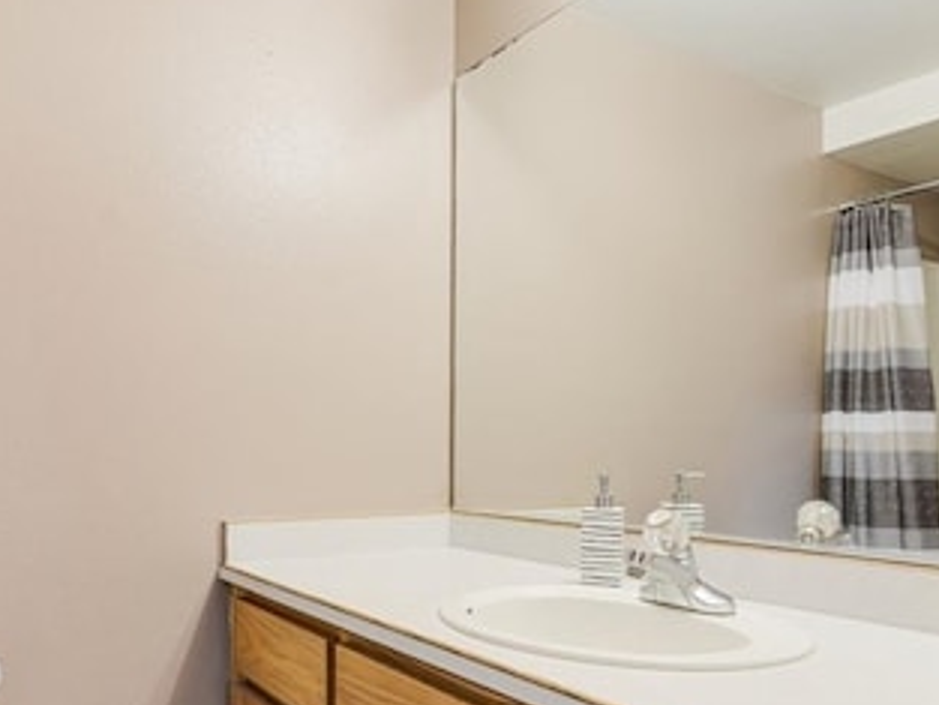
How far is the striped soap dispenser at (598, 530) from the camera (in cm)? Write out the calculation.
Edges: (605, 475), (601, 585)
Real size ~ 19.1 cm
Size in pixels = sqrt((605 - 601)**2 + (585 - 475)**2) = 110 px
Focal length ~ 820 px
Distance = focal length * real size / size in pixels = 820 * 19.1 / 110 = 142.4 cm
